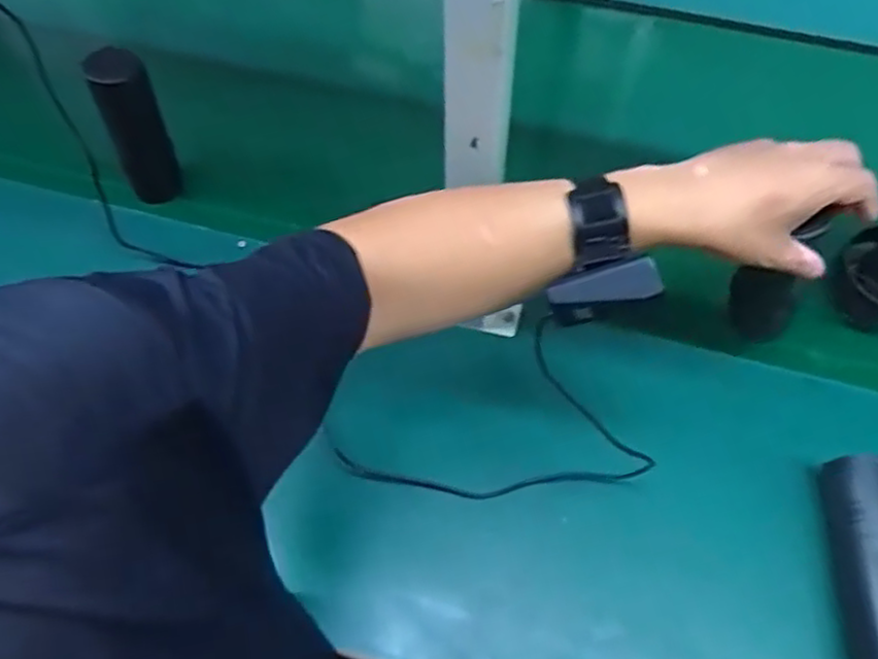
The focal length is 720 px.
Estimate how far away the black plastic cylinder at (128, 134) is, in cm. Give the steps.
Edge pixels: (104, 47), (168, 201)
Physical span ≈ 16.4 cm
Span in pixels = √((168 - 104)² + (201 - 47)²) = 167 px
Distance from the camera = focal length × physical span / span in pixels = 720 × 16.4 / 167 = 70.7 cm
